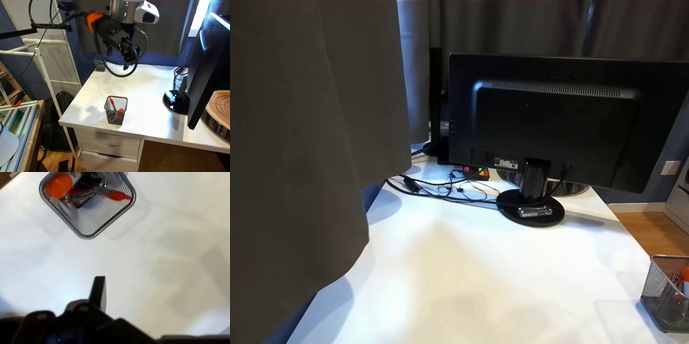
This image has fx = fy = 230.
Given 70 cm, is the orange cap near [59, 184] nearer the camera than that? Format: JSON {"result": true}
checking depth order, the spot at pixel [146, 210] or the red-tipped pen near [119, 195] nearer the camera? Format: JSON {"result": "red-tipped pen near [119, 195]"}
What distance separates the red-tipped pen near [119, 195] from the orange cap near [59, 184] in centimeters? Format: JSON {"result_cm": 8.3}
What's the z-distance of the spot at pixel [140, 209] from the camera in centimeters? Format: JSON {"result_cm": 44.7}
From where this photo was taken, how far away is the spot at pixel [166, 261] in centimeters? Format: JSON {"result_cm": 51.7}
